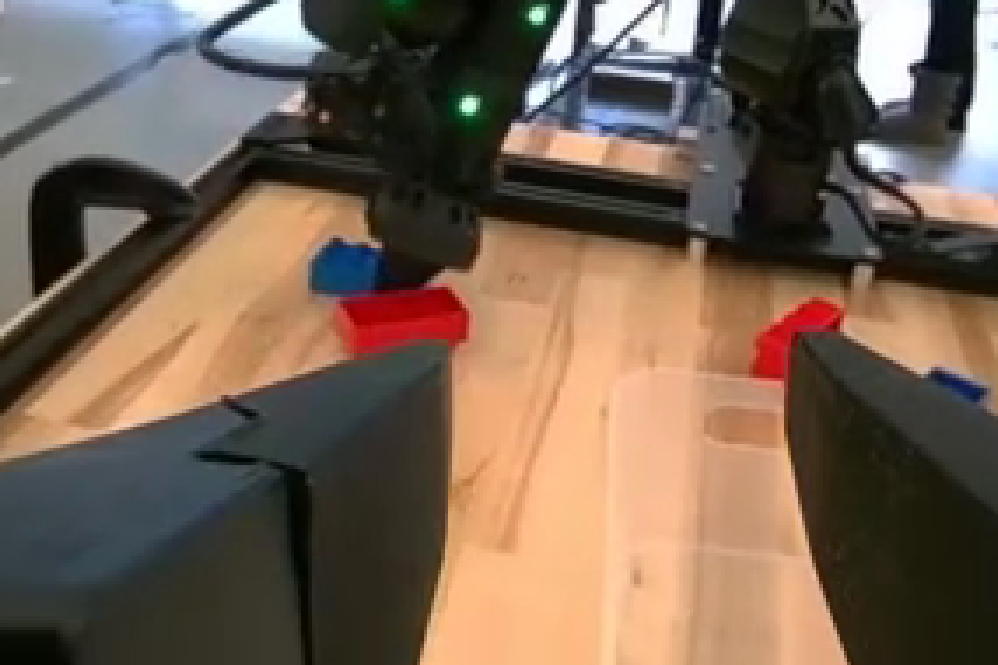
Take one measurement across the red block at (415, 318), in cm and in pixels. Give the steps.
Actual size: about 7.0 cm
Endpoints: (338, 328), (466, 313)
Size in pixels = sqrt((466 - 338)^2 + (328 - 313)^2) = 129 px
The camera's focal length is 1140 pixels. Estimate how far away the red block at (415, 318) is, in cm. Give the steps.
Depth = focal length * actual size / size in pixels = 1140 * 7.0 / 129 = 61.9 cm
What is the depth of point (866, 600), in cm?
8.6
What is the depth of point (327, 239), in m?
0.73
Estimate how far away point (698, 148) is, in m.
0.86
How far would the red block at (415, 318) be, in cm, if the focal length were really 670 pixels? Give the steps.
Depth = focal length * actual size / size in pixels = 670 * 7.0 / 129 = 36.4 cm
